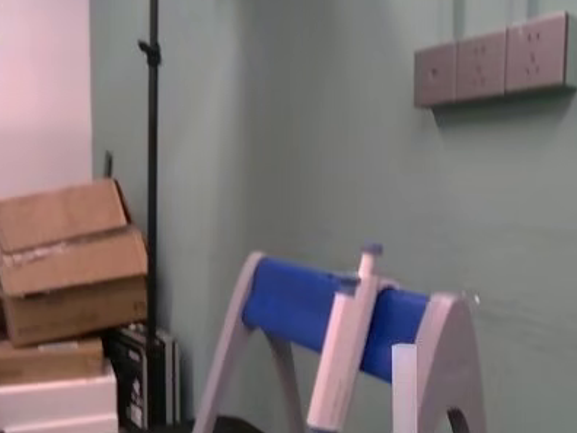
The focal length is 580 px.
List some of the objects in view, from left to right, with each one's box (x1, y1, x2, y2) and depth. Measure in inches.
- black box: [103, 324, 181, 430], 47.0 in
- wall power socket: [456, 31, 507, 102], 30.9 in

